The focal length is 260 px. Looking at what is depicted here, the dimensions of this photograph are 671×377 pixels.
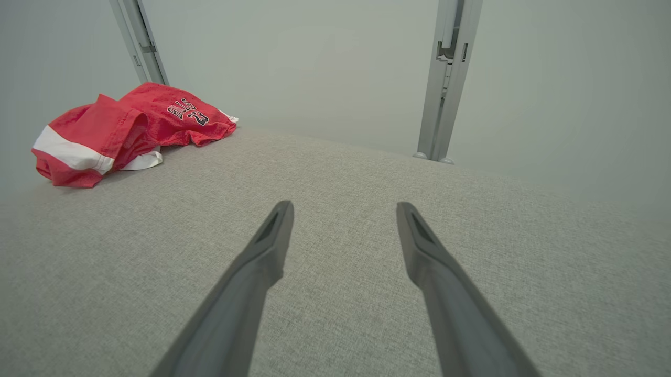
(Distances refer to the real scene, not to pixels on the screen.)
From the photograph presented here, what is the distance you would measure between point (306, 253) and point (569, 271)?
221mm

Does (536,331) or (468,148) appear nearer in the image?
(536,331)

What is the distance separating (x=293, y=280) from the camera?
0.211 meters

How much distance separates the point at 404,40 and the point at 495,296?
22.02 inches

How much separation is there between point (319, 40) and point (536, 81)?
493 millimetres

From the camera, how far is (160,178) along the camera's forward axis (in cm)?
35.7

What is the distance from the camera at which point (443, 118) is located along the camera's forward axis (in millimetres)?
622

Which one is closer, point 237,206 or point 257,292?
point 257,292

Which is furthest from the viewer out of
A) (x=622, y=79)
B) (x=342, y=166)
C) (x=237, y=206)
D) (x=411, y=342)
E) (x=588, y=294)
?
(x=622, y=79)

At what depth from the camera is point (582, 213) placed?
10.82 inches

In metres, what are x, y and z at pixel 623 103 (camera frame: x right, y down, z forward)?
(0.542, -0.160, 0.459)

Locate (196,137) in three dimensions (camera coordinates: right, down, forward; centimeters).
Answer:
(-23.8, -8.6, 44.2)

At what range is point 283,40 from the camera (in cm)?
69.4

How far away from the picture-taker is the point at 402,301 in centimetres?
19.2

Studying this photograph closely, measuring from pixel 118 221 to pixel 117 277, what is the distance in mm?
90

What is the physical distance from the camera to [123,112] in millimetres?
355

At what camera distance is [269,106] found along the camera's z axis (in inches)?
32.59

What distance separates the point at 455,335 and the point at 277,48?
0.800m

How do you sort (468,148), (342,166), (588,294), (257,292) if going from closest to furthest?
(257,292)
(588,294)
(342,166)
(468,148)

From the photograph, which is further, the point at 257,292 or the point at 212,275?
the point at 212,275

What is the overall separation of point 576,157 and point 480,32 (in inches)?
13.17

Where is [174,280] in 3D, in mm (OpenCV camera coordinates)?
(-138, 80, 219)

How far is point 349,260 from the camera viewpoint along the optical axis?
8.81 inches
